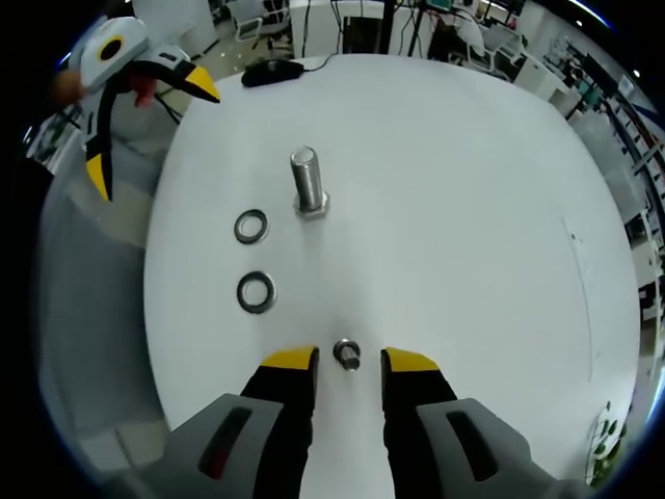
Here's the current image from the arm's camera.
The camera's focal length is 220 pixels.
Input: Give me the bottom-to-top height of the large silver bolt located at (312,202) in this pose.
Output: Approximately 67 mm
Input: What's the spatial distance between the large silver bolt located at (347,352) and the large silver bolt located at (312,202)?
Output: Approximately 122 mm
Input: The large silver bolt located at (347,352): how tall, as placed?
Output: Approximately 18 mm
